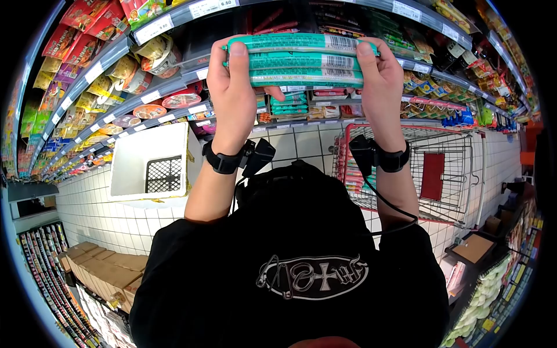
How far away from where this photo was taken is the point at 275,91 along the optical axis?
20.2cm

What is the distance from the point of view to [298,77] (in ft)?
0.60

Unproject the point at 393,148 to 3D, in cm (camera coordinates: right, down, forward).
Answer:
(16.5, -3.5, 21.0)

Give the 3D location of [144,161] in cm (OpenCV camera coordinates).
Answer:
(-109.7, -10.4, 121.6)

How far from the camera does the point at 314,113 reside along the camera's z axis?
123.3 cm

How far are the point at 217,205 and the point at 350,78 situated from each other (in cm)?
27.3

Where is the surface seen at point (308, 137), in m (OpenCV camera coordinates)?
(0.275, -0.299, 1.447)

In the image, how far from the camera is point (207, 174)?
10.43 inches

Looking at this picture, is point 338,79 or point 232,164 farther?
point 232,164

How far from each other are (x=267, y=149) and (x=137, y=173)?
1.49 meters

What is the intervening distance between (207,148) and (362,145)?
0.23 meters

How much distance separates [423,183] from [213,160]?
110.4 cm

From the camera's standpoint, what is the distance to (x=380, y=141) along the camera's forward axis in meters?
0.23

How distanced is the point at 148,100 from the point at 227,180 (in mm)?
591

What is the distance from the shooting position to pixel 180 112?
802 mm

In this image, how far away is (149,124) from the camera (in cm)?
82.9

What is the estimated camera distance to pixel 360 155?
0.25m

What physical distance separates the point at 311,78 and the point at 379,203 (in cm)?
27.2

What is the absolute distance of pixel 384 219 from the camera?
312mm
